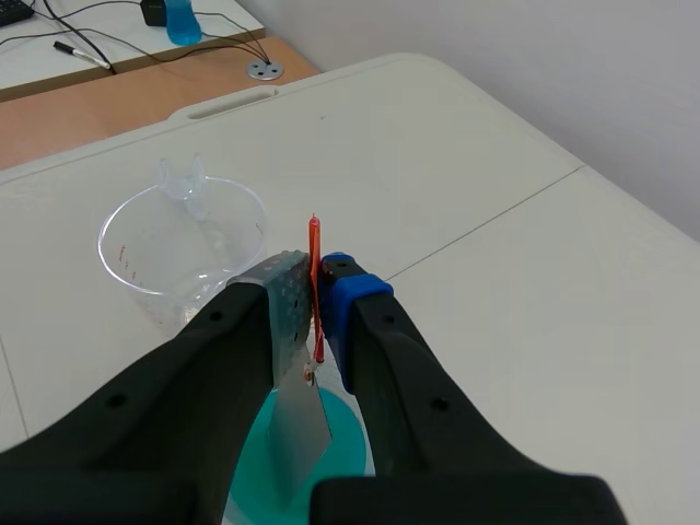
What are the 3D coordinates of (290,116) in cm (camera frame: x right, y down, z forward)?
(-7.2, -15.8, 47.0)

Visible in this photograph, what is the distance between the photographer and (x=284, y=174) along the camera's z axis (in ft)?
1.378

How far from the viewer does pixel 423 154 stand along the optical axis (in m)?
0.460

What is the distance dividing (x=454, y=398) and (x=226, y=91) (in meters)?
0.890

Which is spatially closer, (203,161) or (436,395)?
(436,395)

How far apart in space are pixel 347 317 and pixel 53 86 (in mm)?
956

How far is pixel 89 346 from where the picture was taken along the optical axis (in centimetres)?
29.9

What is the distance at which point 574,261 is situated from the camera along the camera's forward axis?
393 mm

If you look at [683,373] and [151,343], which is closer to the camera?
[151,343]

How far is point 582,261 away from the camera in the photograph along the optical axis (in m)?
0.394

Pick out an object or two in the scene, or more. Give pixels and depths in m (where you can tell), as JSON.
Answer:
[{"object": "blue solution", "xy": [255, 465], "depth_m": 0.229}, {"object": "handle", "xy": [315, 287]}, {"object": "empty beaker", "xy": [181, 242]}, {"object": "plate", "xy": [298, 413]}]

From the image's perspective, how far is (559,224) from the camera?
16.48 inches

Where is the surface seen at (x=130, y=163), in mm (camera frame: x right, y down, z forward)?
(-212, -91, 399)

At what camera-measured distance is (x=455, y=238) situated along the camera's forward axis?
396 millimetres

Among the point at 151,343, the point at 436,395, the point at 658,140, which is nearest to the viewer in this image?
the point at 436,395

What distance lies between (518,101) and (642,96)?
0.156 m

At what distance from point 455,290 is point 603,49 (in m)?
0.342

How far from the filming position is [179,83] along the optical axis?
834 millimetres
